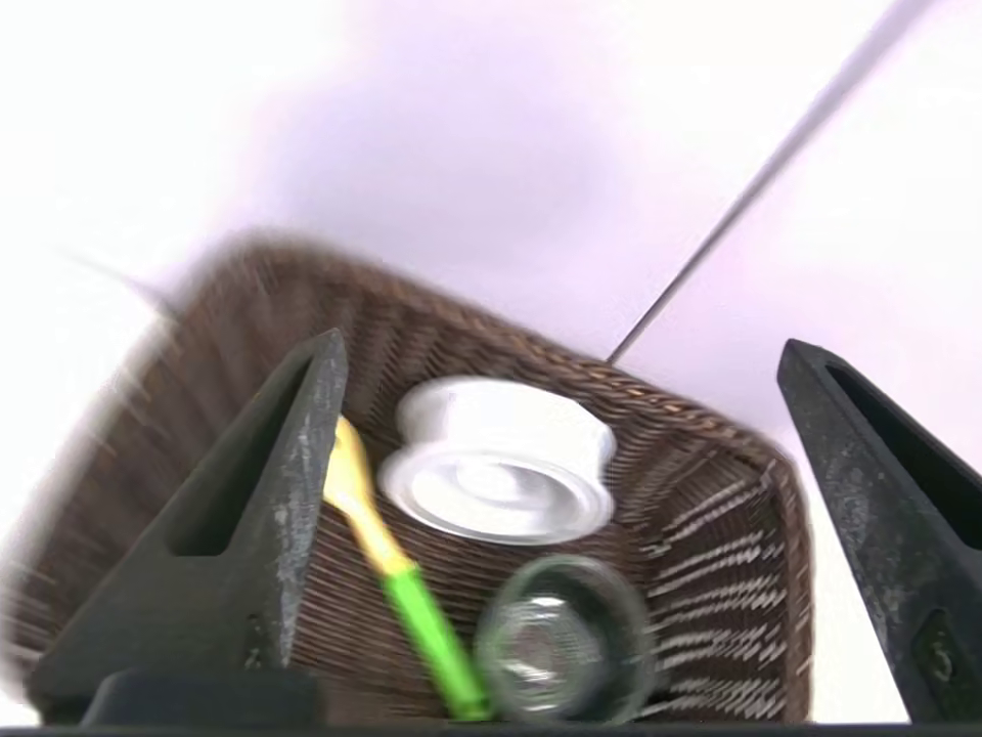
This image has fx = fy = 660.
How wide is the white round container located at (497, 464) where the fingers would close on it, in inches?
3.6 inches
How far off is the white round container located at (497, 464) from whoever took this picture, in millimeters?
312 millimeters
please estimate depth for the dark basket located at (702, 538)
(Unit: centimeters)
36.2 centimeters
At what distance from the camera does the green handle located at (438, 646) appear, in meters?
0.322 meters
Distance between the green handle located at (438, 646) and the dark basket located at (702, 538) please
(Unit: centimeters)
15.2 centimeters
